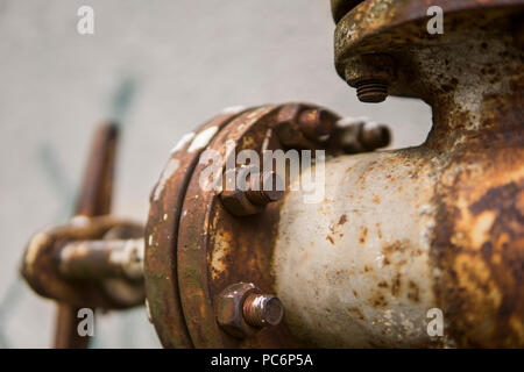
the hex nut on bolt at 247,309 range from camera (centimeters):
46.7
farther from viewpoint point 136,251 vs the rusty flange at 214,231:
point 136,251
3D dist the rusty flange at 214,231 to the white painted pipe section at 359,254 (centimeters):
8.8
